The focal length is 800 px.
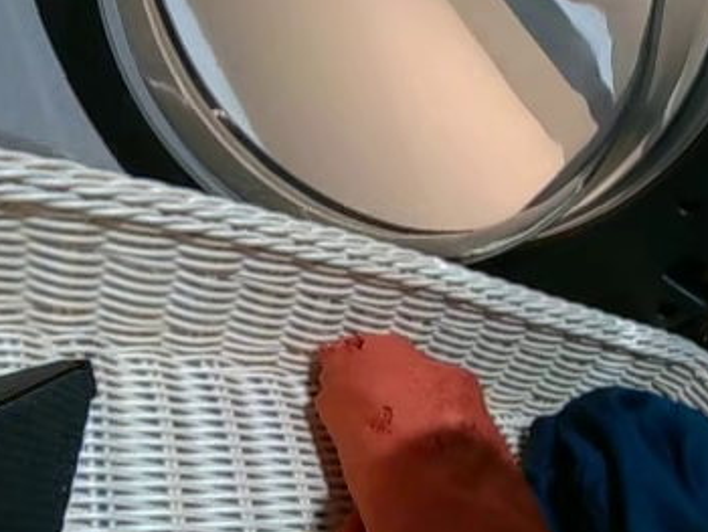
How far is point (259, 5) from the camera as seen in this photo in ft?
1.066

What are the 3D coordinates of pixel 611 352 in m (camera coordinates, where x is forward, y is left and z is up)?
(0.405, -0.132, -0.045)

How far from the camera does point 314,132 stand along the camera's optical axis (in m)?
0.345

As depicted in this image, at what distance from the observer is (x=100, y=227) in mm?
261

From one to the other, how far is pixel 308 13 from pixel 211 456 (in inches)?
7.13

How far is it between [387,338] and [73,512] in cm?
14.0

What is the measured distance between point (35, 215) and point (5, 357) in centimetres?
5.1

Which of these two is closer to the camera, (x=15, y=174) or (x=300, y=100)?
(x=15, y=174)

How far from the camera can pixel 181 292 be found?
28.9 centimetres

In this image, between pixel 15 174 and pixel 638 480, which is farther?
pixel 638 480

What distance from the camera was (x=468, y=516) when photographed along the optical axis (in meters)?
0.274

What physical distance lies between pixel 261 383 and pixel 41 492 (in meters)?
0.231

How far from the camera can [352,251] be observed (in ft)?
1.009

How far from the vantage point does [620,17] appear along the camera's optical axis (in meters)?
0.318

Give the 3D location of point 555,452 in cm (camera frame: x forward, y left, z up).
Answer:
(36.8, -9.4, -8.7)

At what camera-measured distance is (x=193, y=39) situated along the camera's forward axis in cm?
32.9

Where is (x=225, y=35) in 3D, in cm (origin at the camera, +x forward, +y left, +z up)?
(32.5, 5.2, 9.3)

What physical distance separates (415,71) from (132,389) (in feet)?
0.569

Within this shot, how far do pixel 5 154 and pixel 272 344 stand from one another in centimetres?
12.5

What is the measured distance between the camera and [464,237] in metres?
0.356
